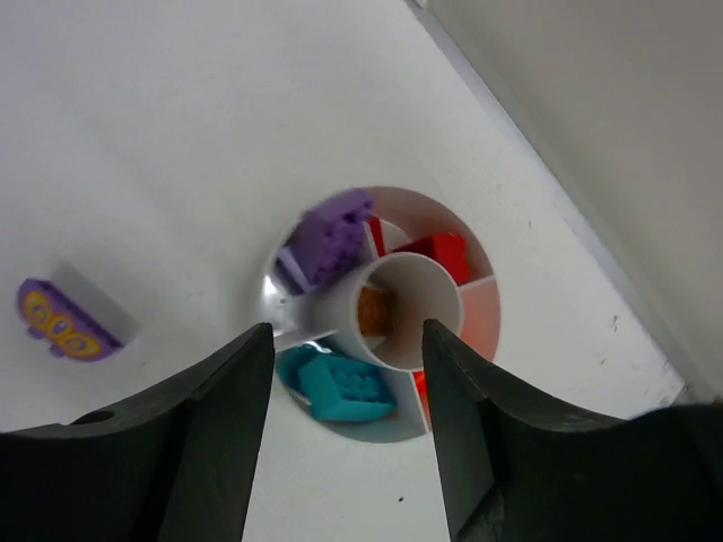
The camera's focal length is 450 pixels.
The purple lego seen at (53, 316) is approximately 2.4 cm in width.
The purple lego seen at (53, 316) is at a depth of 25.4 cm.
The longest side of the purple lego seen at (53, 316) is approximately 5.9 cm.
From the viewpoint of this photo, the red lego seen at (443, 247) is 27.2 cm away.
